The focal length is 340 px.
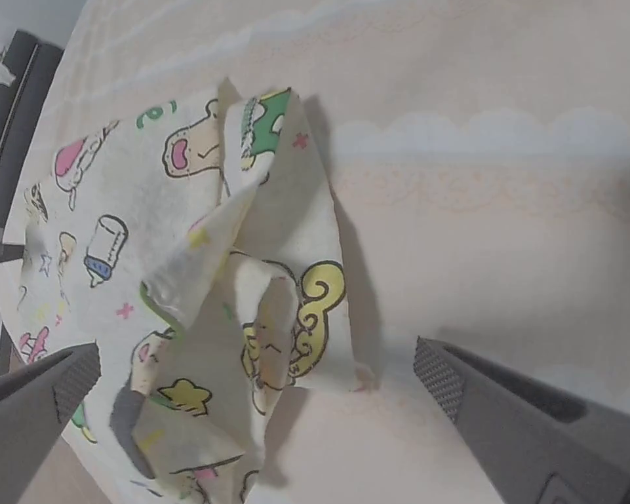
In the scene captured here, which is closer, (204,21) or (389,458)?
(389,458)

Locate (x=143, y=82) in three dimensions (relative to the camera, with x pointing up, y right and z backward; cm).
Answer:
(15.0, -15.3, -25.4)

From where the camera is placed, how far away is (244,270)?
0.369 ft

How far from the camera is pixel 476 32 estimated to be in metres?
0.109

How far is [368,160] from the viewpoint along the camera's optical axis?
0.131 m

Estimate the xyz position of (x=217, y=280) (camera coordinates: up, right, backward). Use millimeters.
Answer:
(-10, -32, -113)

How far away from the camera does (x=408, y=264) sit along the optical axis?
0.392 feet

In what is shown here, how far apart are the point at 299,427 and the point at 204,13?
0.925 feet

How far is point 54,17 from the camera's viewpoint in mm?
1381

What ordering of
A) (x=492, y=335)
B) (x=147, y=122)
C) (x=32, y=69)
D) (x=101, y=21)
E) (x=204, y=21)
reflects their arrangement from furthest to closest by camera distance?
(x=32, y=69) → (x=101, y=21) → (x=204, y=21) → (x=147, y=122) → (x=492, y=335)

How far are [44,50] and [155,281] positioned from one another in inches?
91.46

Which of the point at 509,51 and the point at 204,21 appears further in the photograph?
the point at 204,21

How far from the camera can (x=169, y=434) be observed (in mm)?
104

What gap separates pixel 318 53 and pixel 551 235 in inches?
5.04

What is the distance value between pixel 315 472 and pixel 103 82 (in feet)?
1.390

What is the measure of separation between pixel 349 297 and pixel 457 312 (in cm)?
3.9

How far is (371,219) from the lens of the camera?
0.128m

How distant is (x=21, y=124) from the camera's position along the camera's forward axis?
1.382 meters

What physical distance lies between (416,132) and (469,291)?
0.059 metres

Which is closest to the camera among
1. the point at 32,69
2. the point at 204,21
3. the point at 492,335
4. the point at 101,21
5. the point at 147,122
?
the point at 492,335

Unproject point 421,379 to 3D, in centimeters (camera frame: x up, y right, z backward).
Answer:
(-3.9, 3.3, -10.5)

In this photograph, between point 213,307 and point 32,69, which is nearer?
point 213,307

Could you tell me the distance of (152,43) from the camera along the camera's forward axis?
259 mm
